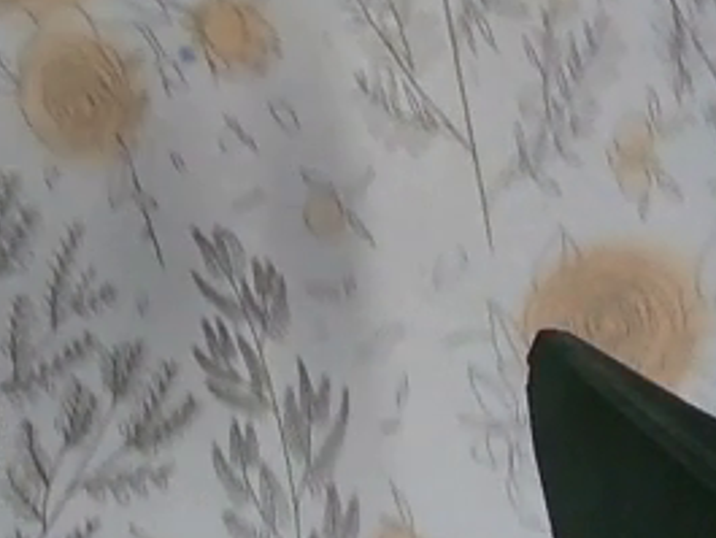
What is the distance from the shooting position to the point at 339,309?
26.1 cm

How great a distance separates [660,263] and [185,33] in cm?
12.9

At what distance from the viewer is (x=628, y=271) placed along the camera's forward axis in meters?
0.268

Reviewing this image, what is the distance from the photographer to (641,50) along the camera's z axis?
25.7 centimetres

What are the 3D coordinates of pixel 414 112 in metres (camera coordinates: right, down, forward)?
(0.013, -0.037, 0.253)

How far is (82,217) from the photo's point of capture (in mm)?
248

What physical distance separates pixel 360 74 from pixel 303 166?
2.5cm

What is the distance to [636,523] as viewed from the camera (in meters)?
0.111

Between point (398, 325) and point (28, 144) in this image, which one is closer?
point (28, 144)

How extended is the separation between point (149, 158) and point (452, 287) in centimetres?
8.0

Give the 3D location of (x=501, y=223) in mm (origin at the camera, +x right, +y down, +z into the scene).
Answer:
(34, -11, 261)

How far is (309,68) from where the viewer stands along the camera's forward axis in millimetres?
248

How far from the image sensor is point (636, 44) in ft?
0.843

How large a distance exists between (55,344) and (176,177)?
0.051m

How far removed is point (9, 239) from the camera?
0.247m

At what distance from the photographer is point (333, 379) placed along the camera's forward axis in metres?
0.264

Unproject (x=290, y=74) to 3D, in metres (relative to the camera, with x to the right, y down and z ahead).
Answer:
(-0.016, -0.046, 0.247)

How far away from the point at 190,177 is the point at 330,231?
36mm

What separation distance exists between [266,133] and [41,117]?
5.3cm
